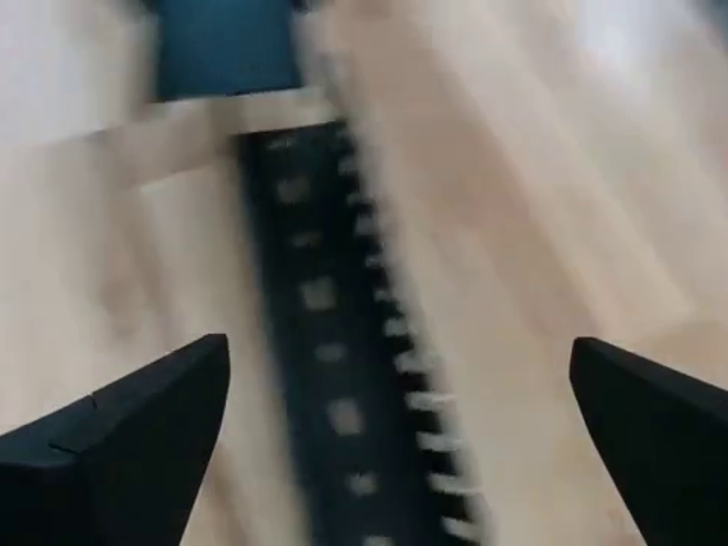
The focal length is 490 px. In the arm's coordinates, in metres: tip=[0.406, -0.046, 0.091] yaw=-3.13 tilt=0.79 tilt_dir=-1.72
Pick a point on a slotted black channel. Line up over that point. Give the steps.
Slotted black channel: pixel (370, 442)
Going straight down, the gripper lands at: (355, 419)
Offset right in the picture: about 0.007 m
Offset up in the picture: about -0.008 m
Picture right, in the arm's axes = (cos(yaw), sin(yaw)) = (cos(-3.13), sin(-3.13)) = (-1.000, -0.012)
Picture up, in the arm's axes = (-sin(yaw), cos(yaw)) = (0.012, -1.000)
Move = offset right * picture right + offset up * picture up = 0.007 * (-1.000, -0.012) + (-0.008) * (0.012, -1.000) = (-0.007, 0.008) m
New position = tip + move = (0.406, -0.046) + (-0.007, 0.008) = (0.399, -0.038) m
Length of the move = sqrt((-0.007)^2 + 0.008^2) = 0.011 m
Lined up before the move (within 0.02 m)? 0.011 < 0.02, so yes
